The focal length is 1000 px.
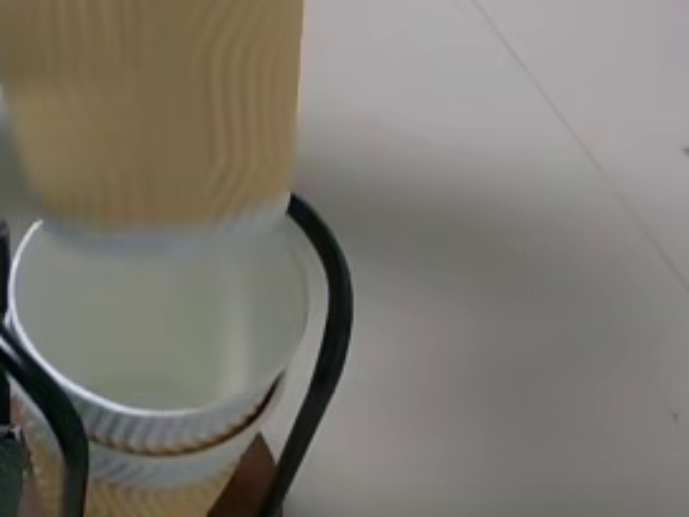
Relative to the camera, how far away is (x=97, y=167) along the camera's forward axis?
0.17 metres

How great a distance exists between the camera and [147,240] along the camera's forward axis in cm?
18.2

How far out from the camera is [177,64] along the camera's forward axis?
6.35 inches

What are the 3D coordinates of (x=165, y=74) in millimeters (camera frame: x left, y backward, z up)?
(29, -162, 29)

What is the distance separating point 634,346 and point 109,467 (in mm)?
267

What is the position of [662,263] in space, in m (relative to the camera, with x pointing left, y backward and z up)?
(-0.144, -0.467, -0.003)

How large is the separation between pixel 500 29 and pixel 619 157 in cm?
9.8

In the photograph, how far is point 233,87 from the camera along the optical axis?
168mm

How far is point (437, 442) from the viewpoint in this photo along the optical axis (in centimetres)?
36.6

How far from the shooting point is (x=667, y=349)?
433mm

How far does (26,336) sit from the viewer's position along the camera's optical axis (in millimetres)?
222

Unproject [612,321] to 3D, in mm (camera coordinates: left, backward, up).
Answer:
(-114, -434, -28)

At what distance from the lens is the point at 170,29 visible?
0.516 ft

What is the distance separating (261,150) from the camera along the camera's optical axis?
180 mm
